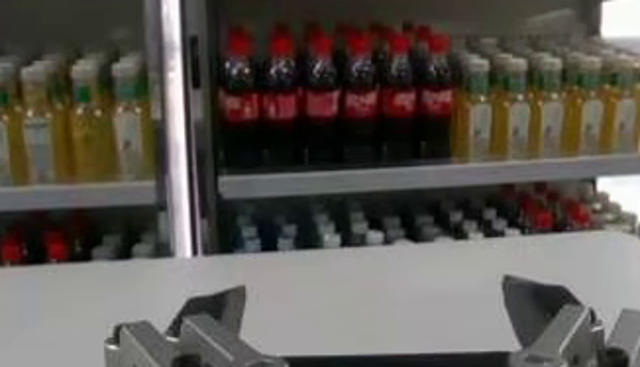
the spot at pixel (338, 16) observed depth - 5 ft
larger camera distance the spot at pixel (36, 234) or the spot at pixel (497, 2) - The spot at pixel (497, 2)
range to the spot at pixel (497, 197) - 5 ft
